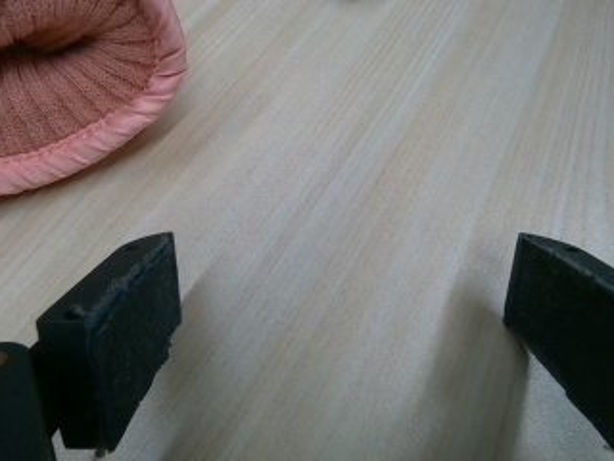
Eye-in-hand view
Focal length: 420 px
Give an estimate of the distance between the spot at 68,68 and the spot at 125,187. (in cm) 3.4 centimeters
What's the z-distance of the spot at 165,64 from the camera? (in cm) 10.9 centimeters
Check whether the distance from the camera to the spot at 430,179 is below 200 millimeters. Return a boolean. true
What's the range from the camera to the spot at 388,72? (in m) 0.144 meters
